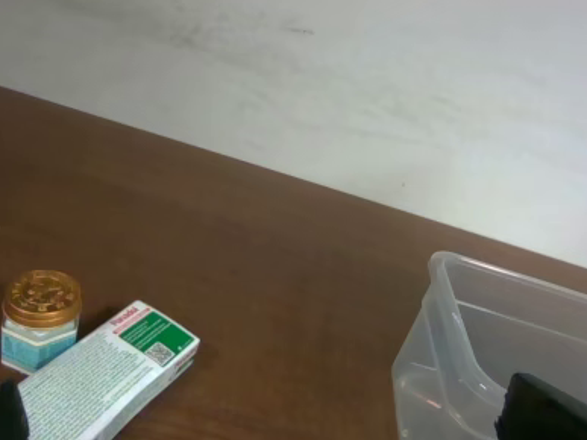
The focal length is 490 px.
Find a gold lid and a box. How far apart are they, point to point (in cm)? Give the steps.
Gold lid: pixel (43, 296), depth ≈ 26.6 cm
Box: pixel (87, 393), depth ≈ 24.8 cm
Gap across the image ≈ 5.6 cm
Depth gap = 26.6 - 24.8 = 1.8 cm
Straight-line distance = sqrt(gap across the image^2 + depth gap^2) = sqrt(5.6^2 + 1.8^2) = 5.9 cm
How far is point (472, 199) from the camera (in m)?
0.633
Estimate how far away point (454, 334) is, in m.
0.272
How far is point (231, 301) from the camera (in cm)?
39.0
